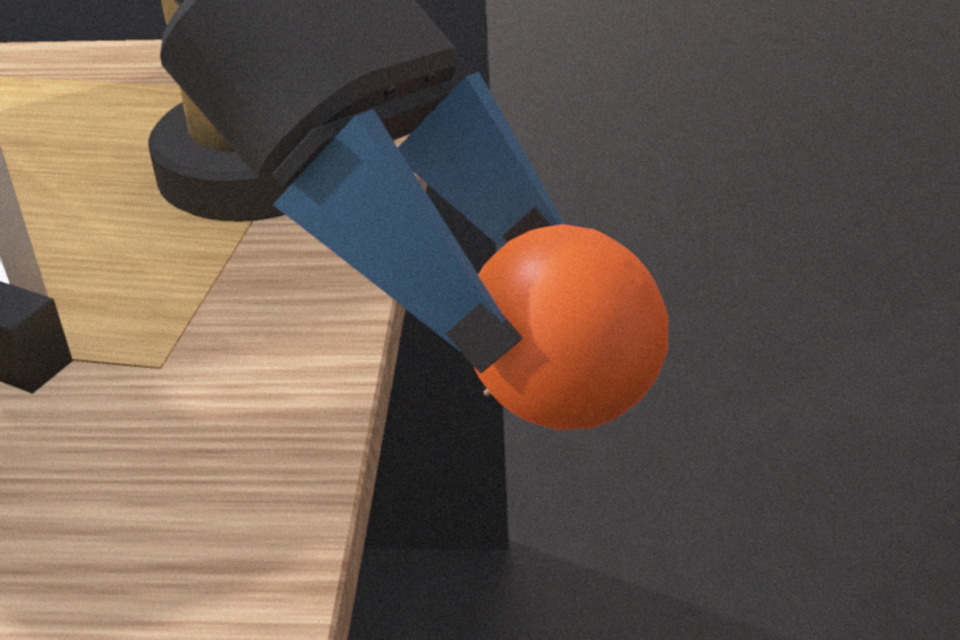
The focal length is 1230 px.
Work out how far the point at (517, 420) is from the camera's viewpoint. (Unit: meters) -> Roughly 1.961 metres from the viewpoint.
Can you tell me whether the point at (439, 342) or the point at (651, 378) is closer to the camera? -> The point at (651, 378), it seems.
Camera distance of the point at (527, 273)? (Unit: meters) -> 0.427 metres, roughly.
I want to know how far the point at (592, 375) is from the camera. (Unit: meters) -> I'd say 0.422 metres.
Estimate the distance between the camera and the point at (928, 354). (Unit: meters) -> That's 2.048 metres.
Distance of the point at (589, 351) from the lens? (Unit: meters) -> The depth is 0.420 metres.
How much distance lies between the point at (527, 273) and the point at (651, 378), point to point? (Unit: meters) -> Estimated: 0.060 metres.
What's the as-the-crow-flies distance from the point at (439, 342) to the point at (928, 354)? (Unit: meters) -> Around 0.957 metres, point to point.
